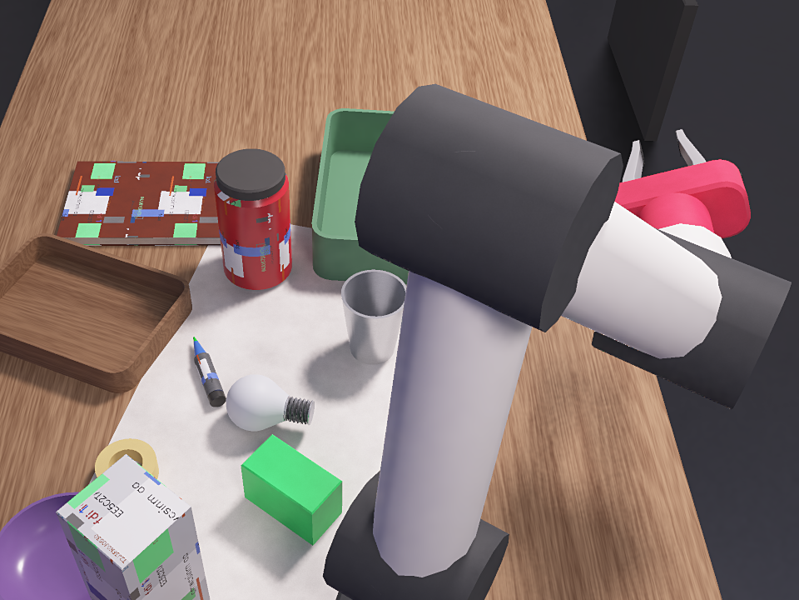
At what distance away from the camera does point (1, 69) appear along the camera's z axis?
2.991m

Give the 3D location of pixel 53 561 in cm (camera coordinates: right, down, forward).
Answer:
(-31.0, 23.4, 84.8)

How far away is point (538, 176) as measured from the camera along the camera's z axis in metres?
0.451

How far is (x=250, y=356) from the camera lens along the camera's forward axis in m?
1.027

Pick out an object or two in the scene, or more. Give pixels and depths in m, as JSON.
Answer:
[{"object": "bulb", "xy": [265, 404], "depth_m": 0.925}, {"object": "book", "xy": [141, 204], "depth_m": 1.166}]

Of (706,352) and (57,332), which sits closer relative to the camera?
(706,352)

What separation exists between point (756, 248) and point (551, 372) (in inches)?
69.96

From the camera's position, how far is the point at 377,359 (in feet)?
3.349

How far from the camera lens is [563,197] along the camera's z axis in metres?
0.445

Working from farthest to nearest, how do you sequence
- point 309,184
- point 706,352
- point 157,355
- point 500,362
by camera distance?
point 309,184, point 157,355, point 706,352, point 500,362

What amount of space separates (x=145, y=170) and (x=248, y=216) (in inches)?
10.80

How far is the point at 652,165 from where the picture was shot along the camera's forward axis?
282.8 cm

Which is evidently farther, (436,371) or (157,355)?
(157,355)

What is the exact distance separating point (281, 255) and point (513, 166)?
0.641 metres

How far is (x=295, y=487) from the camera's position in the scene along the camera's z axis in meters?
0.852

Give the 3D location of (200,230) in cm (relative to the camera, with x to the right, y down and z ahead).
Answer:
(-23.9, -8.4, 114.0)

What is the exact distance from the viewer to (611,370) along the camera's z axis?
1041 millimetres

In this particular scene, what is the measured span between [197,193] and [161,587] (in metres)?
0.601
